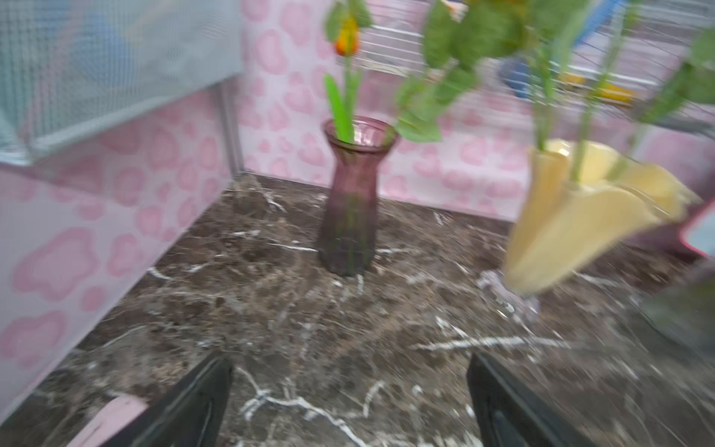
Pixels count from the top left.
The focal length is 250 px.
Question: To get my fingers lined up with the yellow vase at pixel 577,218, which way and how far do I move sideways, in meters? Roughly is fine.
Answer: Roughly 0.24 m right for the yellow vase at pixel 577,218.

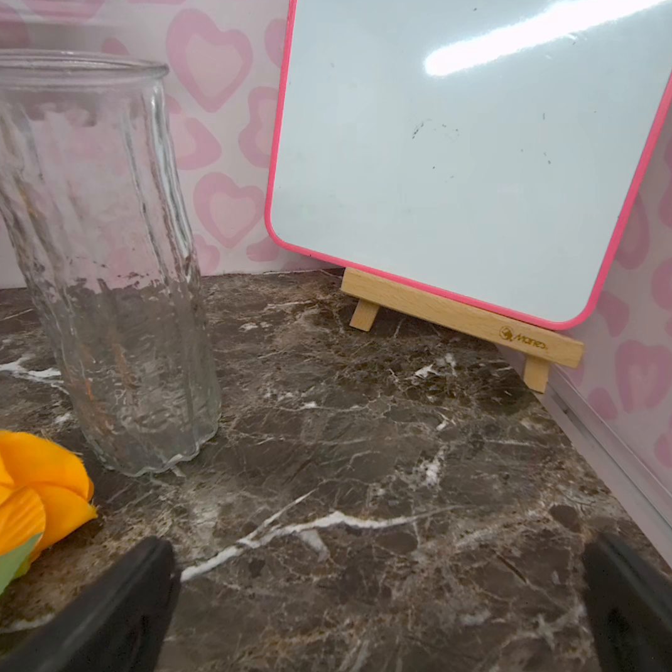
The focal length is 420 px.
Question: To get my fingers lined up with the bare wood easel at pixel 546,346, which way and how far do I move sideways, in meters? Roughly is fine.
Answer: Roughly 0.13 m right for the bare wood easel at pixel 546,346.

